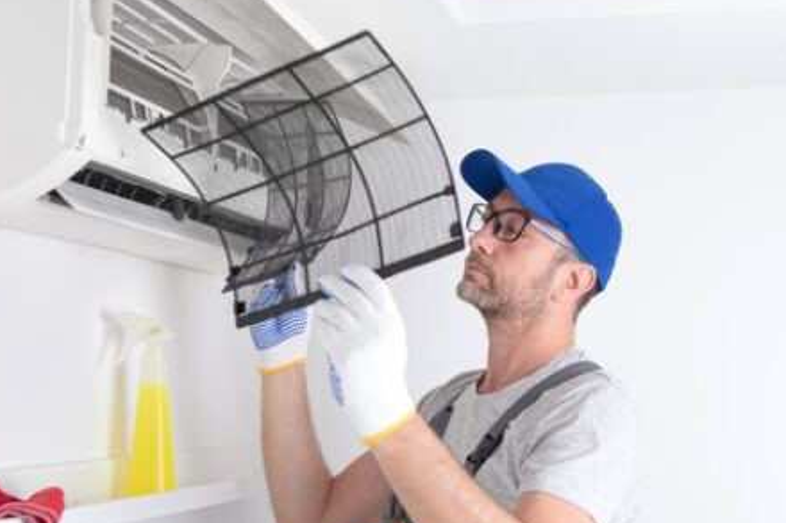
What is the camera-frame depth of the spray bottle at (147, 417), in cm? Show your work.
Opposite edges: (148, 318), (150, 494)
Actual size across the line of sight ≈ 34.0 cm
Size in pixels = √((150 - 148)² + (494 - 318)²) = 176 px
Focal length ≈ 1030 px
Distance = focal length · actual size / size in pixels = 1030 · 34.0 / 176 = 199.0 cm
